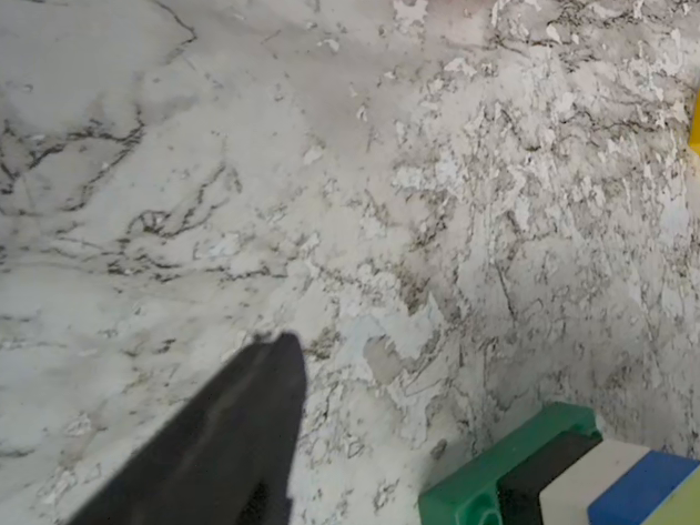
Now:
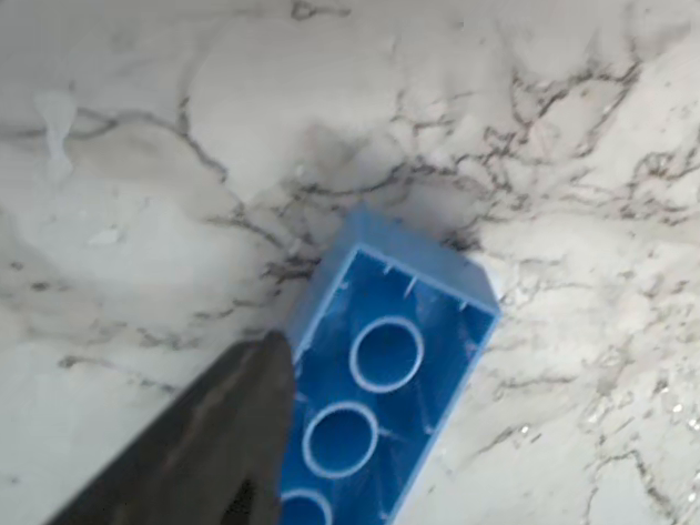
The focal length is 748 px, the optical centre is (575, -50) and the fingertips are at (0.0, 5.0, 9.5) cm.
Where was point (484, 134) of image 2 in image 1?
out of view
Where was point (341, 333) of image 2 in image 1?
out of view
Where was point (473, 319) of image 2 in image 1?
out of view
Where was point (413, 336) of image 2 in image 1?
out of view
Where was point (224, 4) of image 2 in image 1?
out of view
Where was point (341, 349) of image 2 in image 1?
out of view
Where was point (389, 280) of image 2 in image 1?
out of view
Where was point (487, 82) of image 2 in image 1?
out of view
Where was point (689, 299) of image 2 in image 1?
[175, 358]
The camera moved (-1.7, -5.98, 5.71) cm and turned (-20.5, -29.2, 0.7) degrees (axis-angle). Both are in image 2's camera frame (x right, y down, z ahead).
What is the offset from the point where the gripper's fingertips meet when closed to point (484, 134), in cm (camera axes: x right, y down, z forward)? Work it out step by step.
Match in image 1: out of view, so can't triangulate
Estimated depth ≈ 16.5 cm
Right of the camera ≈ -2.0 cm
Down from the camera ≈ 3.8 cm
From the fingertips = (right, down, depth) − fingertips = (-2.0, 3.8, 16.5) − (0.0, 5.0, 9.5) = (-2.0, -1.2, 7.0) cm
Between the fingers? no
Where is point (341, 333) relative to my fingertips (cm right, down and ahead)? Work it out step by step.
Match in image 1: out of view, so can't triangulate
Estimated depth ≈ 14.2 cm
Right of the camera ≈ -4.5 cm
Down from the camera ≈ 6.8 cm
From the fingertips = (right, down, depth) − fingertips = (-4.5, 6.8, 14.2) − (0.0, 5.0, 9.5) = (-4.5, 1.8, 4.7) cm
Between the fingers? no
